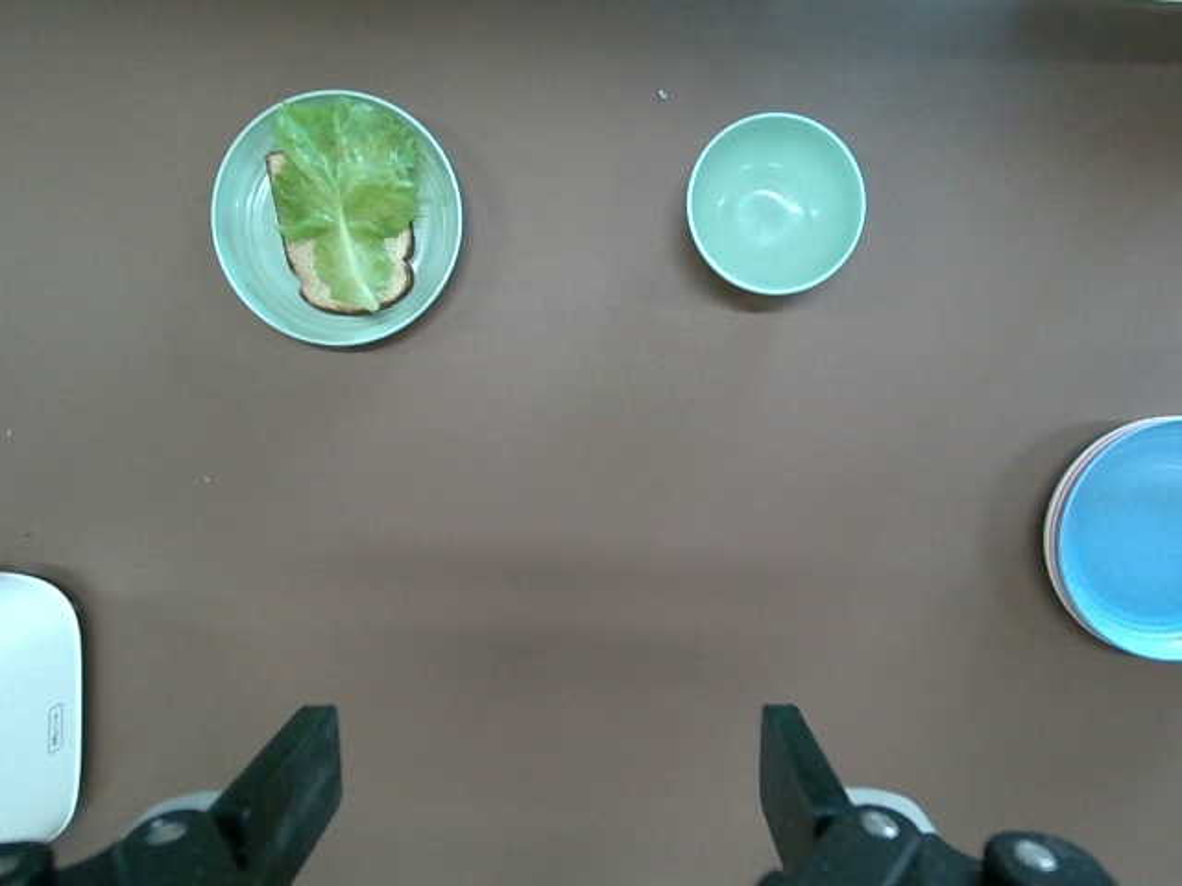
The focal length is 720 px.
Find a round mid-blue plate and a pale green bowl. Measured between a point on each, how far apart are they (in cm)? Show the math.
Round mid-blue plate: at (1118, 539), depth ≈ 59.3 cm
Pale green bowl: at (778, 189), depth ≈ 56.9 cm
Gap across the image ≈ 40.6 cm
Depth gap = 59.3 - 56.9 = 2.4 cm
Distance = √(gap across the image² + depth gap²) = √(40.6² + 2.4²) = 40.7 cm
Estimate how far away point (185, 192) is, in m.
0.585
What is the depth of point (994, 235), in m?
0.586
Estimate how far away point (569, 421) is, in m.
0.594
